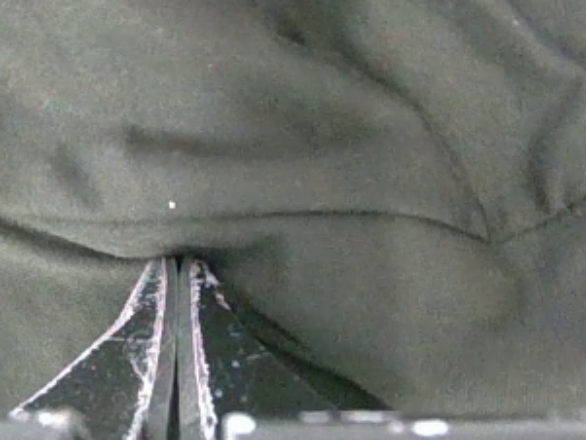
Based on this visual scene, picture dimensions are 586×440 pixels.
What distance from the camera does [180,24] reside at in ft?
0.432

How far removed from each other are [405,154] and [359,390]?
0.147ft

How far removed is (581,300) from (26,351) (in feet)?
0.340

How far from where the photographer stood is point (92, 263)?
0.140 m

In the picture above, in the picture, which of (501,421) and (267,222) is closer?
(501,421)

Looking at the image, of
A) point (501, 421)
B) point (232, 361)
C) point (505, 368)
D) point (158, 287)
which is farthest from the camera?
point (505, 368)

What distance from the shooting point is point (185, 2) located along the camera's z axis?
0.435 ft

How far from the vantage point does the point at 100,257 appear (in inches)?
5.55

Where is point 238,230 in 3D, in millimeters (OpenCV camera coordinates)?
(-10, 2, 139)

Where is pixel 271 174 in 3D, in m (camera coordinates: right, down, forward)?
(-0.004, -0.008, 0.136)

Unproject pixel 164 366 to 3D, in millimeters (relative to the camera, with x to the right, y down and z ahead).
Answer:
(-16, 18, 93)

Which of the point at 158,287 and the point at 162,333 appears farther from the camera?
the point at 158,287

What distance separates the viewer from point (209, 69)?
0.133 m

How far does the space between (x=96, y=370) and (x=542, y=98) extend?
0.315ft

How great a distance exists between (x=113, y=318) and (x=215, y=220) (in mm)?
28

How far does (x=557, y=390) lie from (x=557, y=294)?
0.017 meters

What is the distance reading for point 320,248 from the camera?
0.142m

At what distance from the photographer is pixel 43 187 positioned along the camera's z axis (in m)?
0.134

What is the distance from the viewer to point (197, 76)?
0.133 metres

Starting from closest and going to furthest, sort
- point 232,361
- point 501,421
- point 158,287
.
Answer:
point 501,421 < point 232,361 < point 158,287

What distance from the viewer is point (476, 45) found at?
0.142m

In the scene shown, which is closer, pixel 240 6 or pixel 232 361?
pixel 232 361

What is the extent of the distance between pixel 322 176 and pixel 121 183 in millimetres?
36
